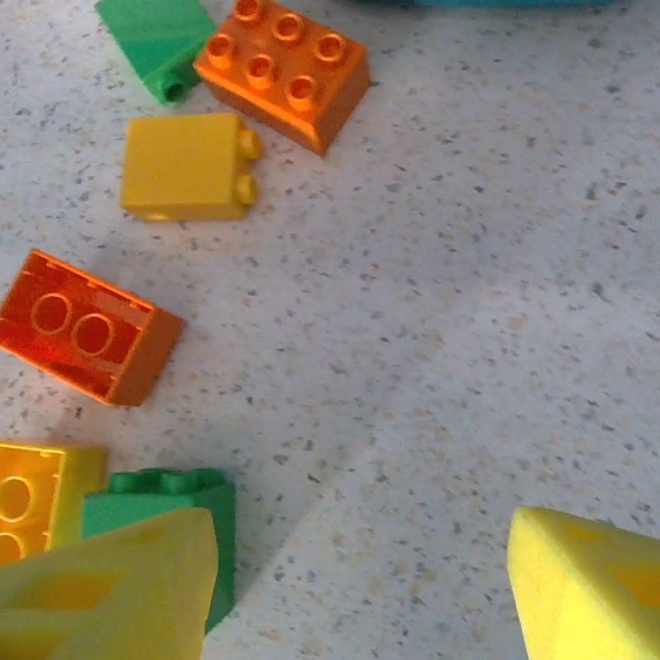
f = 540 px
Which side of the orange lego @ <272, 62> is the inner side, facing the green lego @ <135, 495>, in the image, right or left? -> left
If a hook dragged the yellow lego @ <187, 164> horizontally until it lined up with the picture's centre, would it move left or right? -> right
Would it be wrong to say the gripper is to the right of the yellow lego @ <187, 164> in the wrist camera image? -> no
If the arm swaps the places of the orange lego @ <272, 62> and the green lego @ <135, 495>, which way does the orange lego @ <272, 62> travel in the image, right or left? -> left
